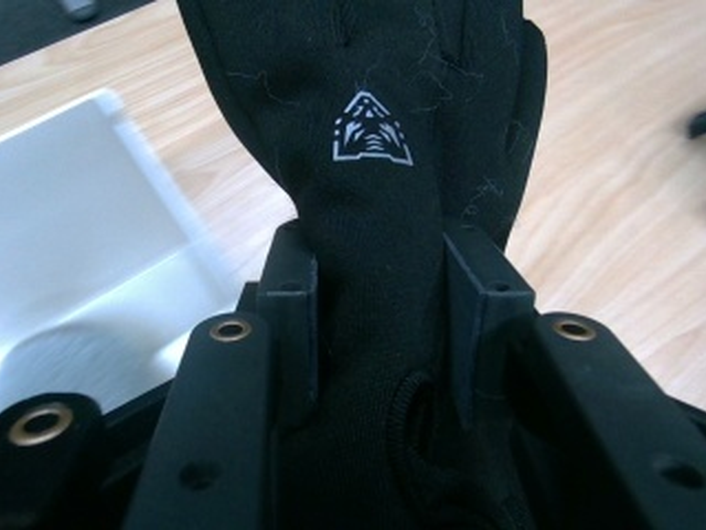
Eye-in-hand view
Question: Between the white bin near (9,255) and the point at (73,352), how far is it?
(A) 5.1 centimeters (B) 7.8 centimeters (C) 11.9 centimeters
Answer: B

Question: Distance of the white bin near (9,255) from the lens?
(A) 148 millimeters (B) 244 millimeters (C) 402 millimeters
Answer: B

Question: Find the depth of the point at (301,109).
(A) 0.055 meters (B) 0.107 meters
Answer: B

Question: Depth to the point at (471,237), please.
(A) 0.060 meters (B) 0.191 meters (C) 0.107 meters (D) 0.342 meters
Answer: C

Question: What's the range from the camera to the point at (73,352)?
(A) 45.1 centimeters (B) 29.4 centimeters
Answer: B

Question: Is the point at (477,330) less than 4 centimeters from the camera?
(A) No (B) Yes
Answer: A

